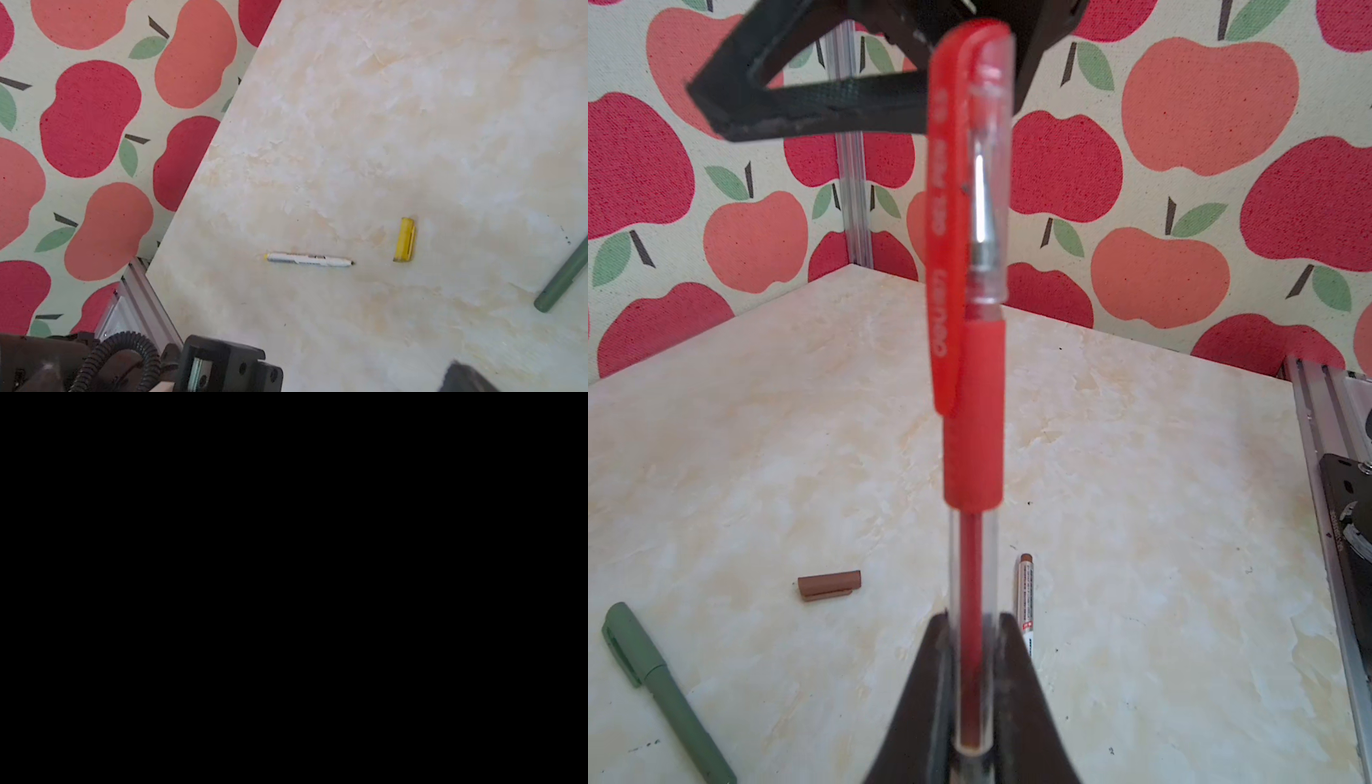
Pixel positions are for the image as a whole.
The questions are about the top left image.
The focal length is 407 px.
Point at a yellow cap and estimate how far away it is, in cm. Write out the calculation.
Location: (406, 239)
Edge pixels: (402, 261), (411, 218)
Size in pixels = sqrt((411 - 402)^2 + (261 - 218)^2) = 44 px
Physical size: about 4.1 cm
Distance = focal length * physical size / size in pixels = 407 * 4.1 / 44 = 37.9 cm
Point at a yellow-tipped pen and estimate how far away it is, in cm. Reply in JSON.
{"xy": [309, 259], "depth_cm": 47.4}
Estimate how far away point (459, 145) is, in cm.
39.9
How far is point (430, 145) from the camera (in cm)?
42.2
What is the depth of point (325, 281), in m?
0.455
